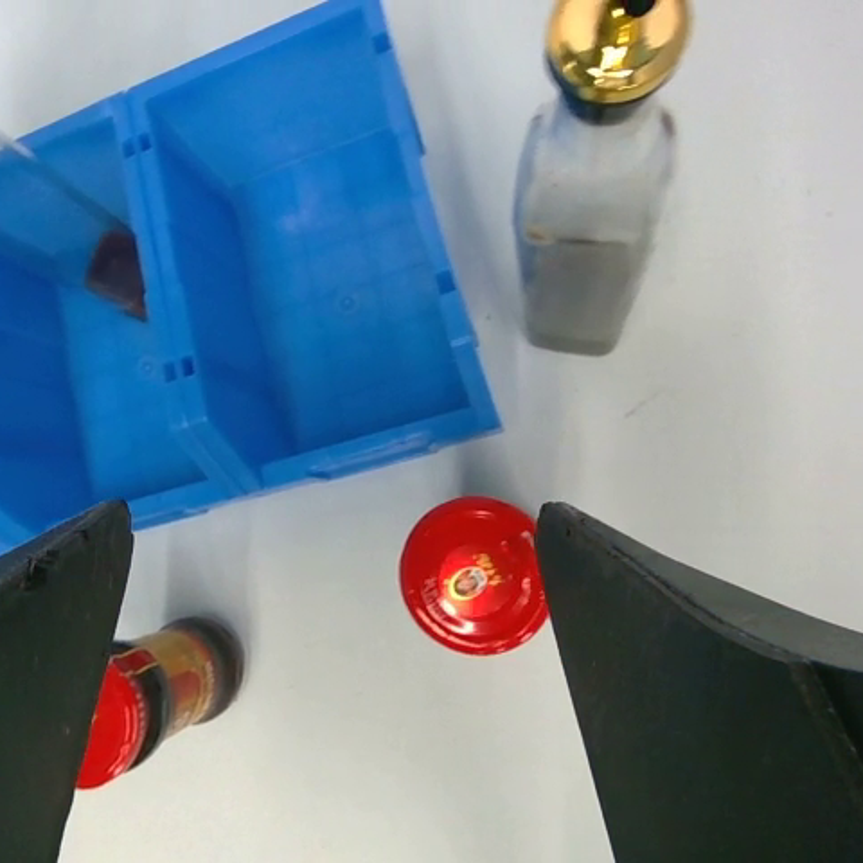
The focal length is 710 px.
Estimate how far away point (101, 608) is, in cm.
13.2
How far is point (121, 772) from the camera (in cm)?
33.2
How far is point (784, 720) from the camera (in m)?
0.067
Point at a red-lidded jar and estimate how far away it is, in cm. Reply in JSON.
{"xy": [470, 576], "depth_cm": 29.2}
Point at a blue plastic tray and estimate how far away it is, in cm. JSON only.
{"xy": [302, 351], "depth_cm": 46.7}
